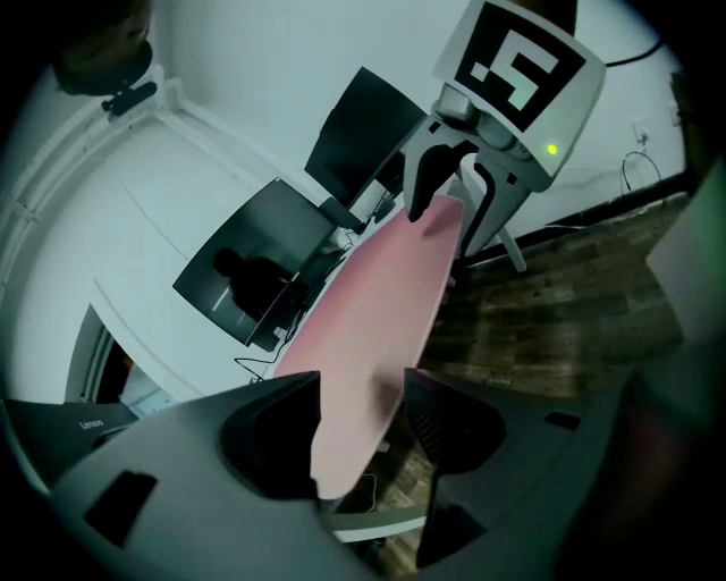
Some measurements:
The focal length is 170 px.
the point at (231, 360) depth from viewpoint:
64 centimeters
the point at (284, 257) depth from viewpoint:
62 centimeters
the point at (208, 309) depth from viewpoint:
48 centimeters
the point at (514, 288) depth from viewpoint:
74 centimeters
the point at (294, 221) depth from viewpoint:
65 centimeters
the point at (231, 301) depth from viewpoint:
52 centimeters
